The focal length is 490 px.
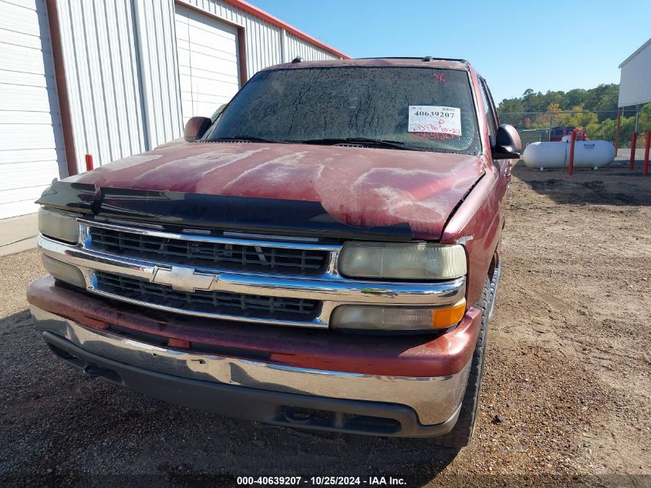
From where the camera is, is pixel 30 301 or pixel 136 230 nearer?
pixel 136 230

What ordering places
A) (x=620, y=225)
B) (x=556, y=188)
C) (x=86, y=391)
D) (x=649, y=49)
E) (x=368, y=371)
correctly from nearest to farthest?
(x=368, y=371) < (x=86, y=391) < (x=620, y=225) < (x=556, y=188) < (x=649, y=49)

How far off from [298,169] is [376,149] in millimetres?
685

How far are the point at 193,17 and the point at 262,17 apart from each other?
2990 mm

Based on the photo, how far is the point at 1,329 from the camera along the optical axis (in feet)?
12.1

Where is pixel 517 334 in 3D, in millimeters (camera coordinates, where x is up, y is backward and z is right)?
(-683, -3677, 1457)

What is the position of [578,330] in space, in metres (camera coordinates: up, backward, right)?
(-0.66, -3.73, 1.95)

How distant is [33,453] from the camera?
7.47 ft

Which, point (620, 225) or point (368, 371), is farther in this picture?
point (620, 225)

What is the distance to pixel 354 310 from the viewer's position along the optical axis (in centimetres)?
174

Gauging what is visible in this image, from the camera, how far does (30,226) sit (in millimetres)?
7133

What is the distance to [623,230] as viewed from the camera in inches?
290

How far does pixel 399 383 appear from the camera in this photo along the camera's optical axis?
167cm

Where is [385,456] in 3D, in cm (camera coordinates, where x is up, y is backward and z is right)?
(-100, -229, 28)

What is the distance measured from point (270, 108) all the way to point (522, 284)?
313cm

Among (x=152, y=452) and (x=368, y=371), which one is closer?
(x=368, y=371)

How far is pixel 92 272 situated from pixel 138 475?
919 millimetres

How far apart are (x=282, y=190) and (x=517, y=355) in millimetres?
2327

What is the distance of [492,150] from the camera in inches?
116

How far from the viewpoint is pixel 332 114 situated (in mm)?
2969

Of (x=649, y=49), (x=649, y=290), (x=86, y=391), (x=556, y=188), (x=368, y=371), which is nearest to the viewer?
(x=368, y=371)

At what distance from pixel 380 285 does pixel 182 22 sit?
10871 millimetres

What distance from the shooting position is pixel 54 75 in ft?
26.3
